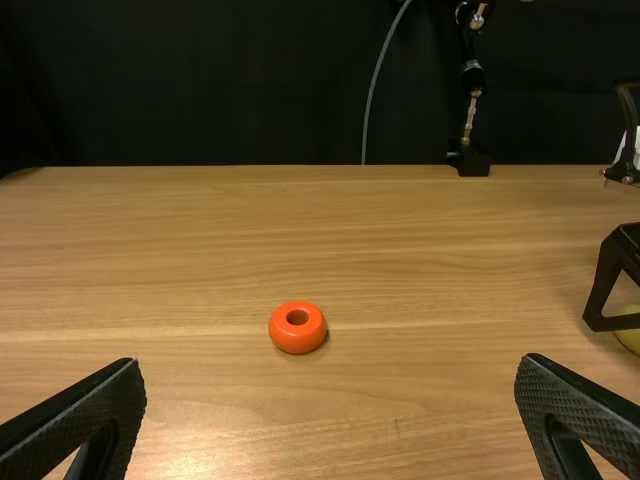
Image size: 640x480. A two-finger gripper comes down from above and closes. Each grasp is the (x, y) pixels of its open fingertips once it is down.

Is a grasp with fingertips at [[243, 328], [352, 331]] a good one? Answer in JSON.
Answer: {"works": true}

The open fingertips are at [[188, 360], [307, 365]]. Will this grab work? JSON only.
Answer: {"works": false, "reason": "misses"}

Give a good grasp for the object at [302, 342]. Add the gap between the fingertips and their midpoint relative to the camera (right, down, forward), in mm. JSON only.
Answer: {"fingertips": [[255, 335], [338, 332]], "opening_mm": 63, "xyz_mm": [-20, 73, 299]}

